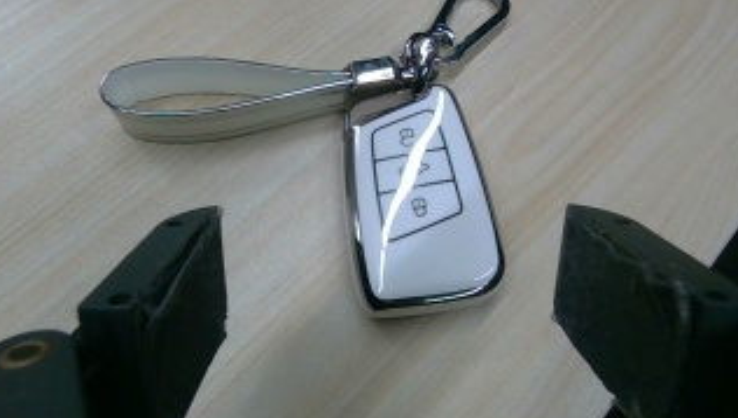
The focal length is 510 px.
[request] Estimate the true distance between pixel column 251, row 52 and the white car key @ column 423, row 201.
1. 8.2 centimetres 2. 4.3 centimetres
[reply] 1
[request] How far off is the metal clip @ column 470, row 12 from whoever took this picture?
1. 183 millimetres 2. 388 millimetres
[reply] 1
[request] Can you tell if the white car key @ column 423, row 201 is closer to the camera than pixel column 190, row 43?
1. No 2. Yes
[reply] 2
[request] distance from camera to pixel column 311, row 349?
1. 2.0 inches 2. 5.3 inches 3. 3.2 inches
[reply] 2
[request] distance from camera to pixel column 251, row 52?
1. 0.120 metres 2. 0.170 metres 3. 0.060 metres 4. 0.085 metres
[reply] 2
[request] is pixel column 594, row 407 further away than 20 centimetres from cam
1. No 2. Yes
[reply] 1
